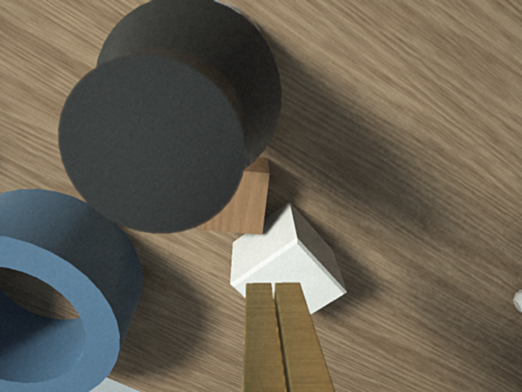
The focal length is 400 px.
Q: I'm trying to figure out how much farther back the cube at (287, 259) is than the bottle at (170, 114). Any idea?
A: 0.126 m.
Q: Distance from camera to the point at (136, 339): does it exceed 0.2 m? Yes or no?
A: Yes.
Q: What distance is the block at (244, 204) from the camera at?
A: 0.194 m.
